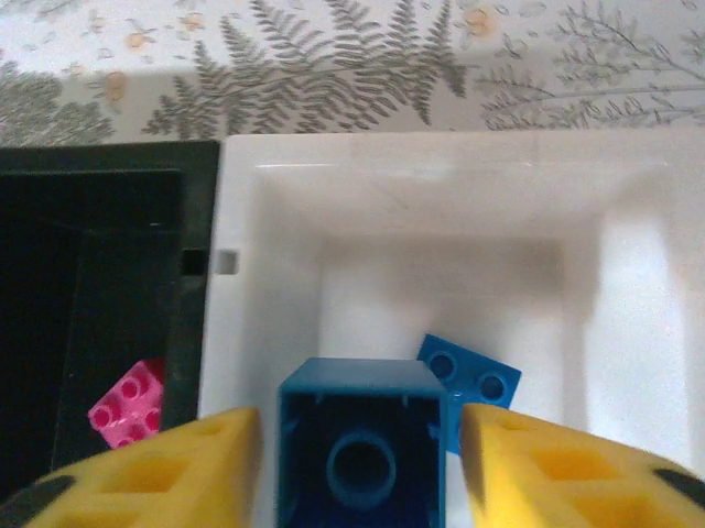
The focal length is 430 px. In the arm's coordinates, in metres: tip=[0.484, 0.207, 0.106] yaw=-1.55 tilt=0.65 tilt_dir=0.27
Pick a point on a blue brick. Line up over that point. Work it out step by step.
Blue brick: at (360, 440)
Spot straight below the gripper: (361, 427)
Gap right in the image ≈ 0.002 m
Gap up in the image ≈ -0.002 m
Image right, in the arm's axes = (cos(yaw), sin(yaw)) = (cos(-1.55), sin(-1.55)) = (0.021, -1.000)
Image up, in the arm's axes = (-sin(yaw), cos(yaw)) = (1.000, 0.021)
Move = gap right * image right + gap up * image up = 0.002 * (0.021, -1.000) + (-0.002) * (1.000, 0.021) = (-0.002, -0.002) m
New position = tip + move = (0.484, 0.207) + (-0.002, -0.002) = (0.482, 0.205) m
Length of the move = sqrt((-0.002)^2 + (-0.002)^2) = 0.003 m
Already lined up (within 0.02 m)? 0.003 < 0.02, so yes
